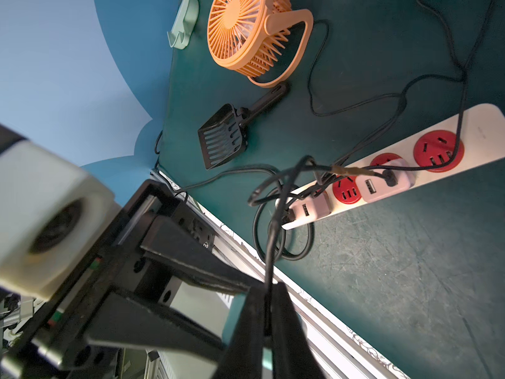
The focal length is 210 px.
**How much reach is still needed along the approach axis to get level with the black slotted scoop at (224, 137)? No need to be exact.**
36 cm

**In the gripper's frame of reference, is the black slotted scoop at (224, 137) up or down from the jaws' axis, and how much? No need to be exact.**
down by 4 cm

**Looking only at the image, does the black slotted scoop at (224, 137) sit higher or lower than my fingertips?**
higher

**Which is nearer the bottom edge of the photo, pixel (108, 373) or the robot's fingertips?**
pixel (108, 373)

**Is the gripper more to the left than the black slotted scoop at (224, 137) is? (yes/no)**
no

